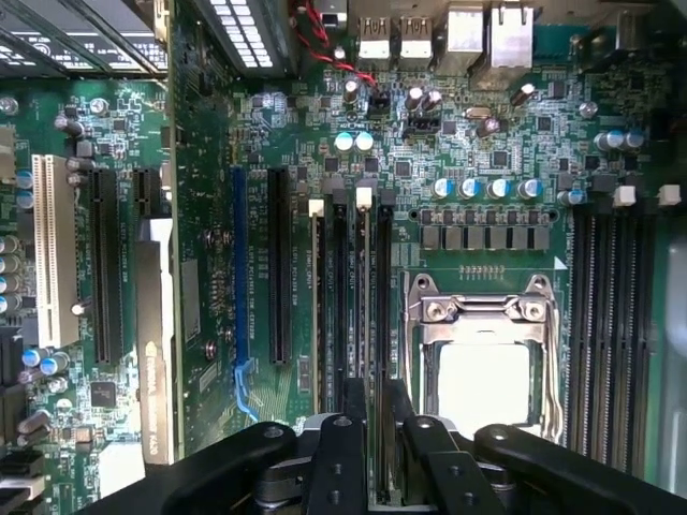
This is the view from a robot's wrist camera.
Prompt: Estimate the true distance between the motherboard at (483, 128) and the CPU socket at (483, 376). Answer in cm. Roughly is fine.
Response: 11 cm

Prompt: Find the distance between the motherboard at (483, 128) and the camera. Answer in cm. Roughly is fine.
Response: 19 cm

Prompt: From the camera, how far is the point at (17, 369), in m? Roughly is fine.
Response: 0.20 m

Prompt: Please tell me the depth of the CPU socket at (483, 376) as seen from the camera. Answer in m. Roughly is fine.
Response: 0.20 m

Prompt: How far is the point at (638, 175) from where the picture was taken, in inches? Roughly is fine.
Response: 8 in

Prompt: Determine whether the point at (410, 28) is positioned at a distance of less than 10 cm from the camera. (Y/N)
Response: N

